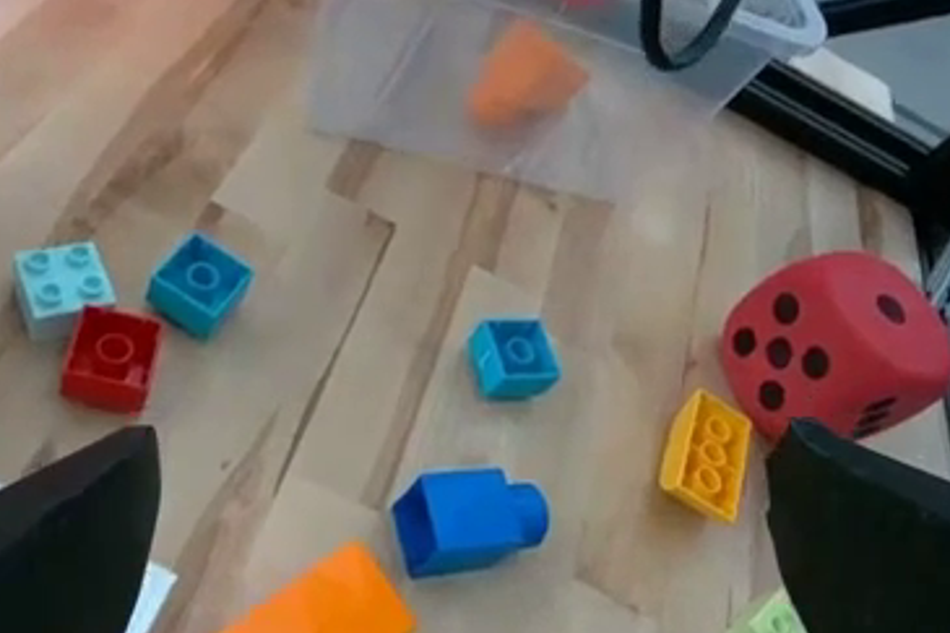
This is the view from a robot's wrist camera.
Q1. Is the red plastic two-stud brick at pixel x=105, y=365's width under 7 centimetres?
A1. Yes

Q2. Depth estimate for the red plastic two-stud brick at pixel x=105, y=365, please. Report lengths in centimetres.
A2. It's about 32 centimetres away.

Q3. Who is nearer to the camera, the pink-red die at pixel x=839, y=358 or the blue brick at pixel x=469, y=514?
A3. Going with the blue brick.

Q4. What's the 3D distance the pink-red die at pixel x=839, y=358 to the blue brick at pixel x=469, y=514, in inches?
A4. I get 8 inches.

